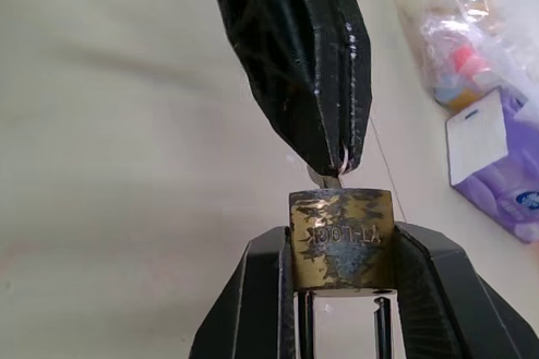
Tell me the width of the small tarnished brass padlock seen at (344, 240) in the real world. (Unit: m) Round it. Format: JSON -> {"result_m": 0.02}
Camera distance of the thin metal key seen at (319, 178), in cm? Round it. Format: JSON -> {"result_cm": 10}
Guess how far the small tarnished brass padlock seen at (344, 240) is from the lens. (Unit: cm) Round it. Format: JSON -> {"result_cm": 9}
